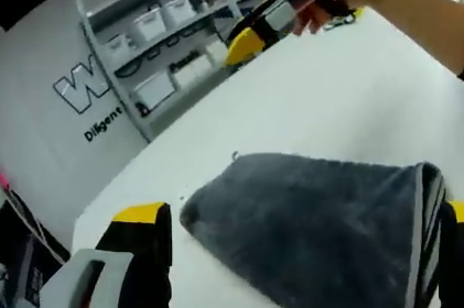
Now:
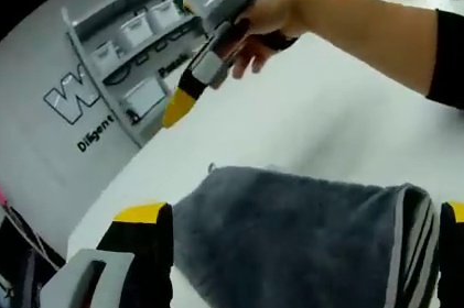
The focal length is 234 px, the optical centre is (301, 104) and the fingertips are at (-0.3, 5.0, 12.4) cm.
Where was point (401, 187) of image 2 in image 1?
[417, 165]
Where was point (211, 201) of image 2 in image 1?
[240, 185]
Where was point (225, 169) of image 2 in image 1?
[251, 156]
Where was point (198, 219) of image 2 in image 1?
[228, 201]
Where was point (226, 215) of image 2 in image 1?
[258, 196]
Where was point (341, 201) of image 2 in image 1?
[366, 179]
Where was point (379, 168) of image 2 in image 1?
[397, 154]
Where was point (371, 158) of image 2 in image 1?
[390, 146]
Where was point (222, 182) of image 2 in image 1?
[250, 167]
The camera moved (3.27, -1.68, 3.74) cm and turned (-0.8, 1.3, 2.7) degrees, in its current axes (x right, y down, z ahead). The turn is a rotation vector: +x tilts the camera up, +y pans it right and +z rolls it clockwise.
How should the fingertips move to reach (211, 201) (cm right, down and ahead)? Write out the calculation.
Match in image 1: (240, 185)
Lens distortion: too large to triangulate
Depth by eye ≈ 29.2 cm
Right of the camera ≈ -12.7 cm
Down from the camera ≈ 13.8 cm
Offset = (right, down, depth) - fingertips = (-12.7, 13.8, 29.2) - (-0.3, 5.0, 12.4) = (-12.4, 8.8, 16.8) cm
Would closing now pinch that exact spot? no
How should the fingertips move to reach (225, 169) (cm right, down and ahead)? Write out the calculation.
Match in image 1: (251, 156)
Lens distortion: too large to triangulate
Depth by eye ≈ 35.4 cm
Right of the camera ≈ -12.3 cm
Down from the camera ≈ 10.6 cm
Offset = (right, down, depth) - fingertips = (-12.3, 10.6, 35.4) - (-0.3, 5.0, 12.4) = (-12.0, 5.6, 23.0) cm
Would closing now pinch that exact spot? no
